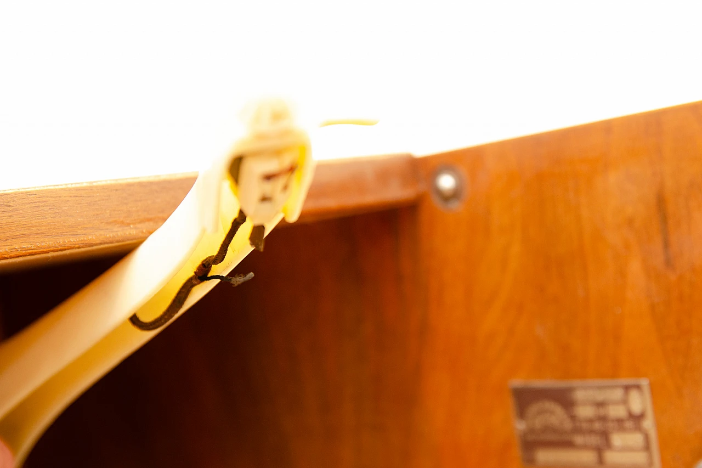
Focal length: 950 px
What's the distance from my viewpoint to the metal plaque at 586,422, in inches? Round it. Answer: 13in
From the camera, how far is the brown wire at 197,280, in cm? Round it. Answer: 25cm
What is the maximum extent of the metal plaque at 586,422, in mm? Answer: 50mm
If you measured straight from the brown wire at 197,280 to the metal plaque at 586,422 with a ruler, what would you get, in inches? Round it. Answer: 6in
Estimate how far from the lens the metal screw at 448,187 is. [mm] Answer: 359mm
